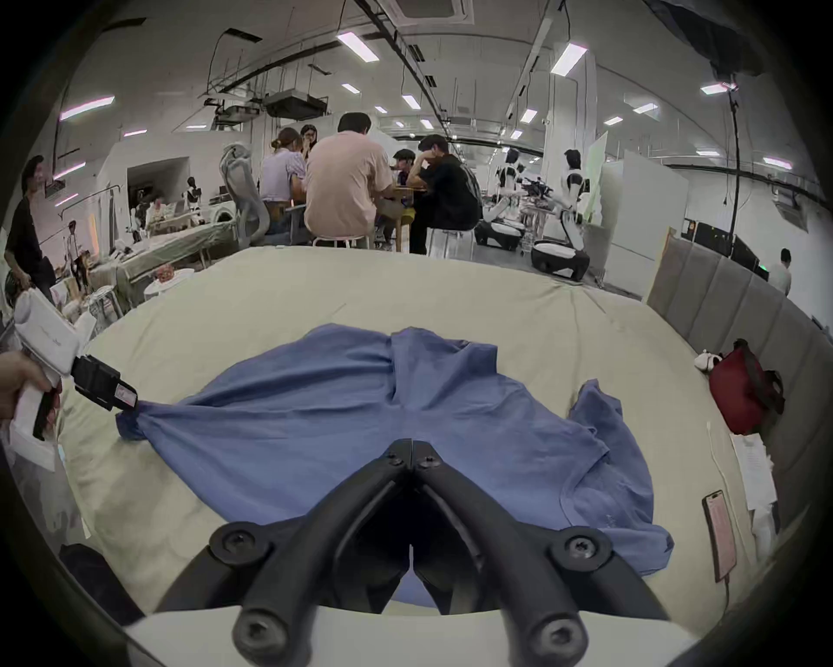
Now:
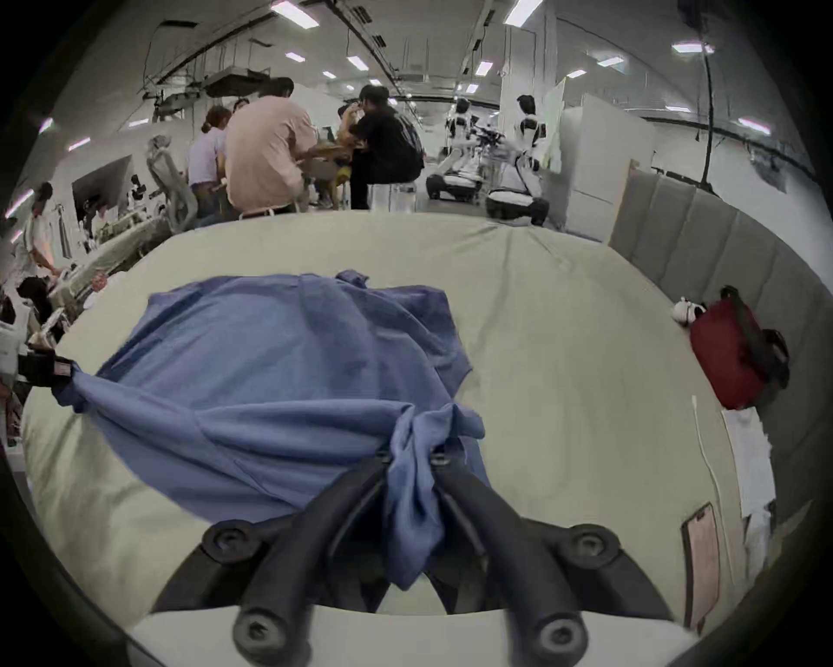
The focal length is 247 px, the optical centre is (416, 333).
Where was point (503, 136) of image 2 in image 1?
[551, 190]
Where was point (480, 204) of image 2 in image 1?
[524, 253]
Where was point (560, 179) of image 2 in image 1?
[600, 232]
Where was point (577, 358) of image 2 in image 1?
[630, 394]
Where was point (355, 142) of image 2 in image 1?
[422, 186]
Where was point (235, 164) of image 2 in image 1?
[317, 191]
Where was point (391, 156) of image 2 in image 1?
[456, 205]
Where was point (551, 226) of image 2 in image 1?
[591, 279]
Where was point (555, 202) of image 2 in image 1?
[594, 255]
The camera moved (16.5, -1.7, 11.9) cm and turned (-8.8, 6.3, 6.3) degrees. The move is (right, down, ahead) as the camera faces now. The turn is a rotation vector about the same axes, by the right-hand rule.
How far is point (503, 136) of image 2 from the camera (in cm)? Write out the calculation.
Match in image 1: (551, 190)
Lens distortion: too large to triangulate
Estimated depth: about 186.9 cm
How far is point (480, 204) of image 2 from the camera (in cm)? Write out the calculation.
Match in image 1: (524, 253)
Lens distortion: too large to triangulate
Estimated depth: about 310.5 cm
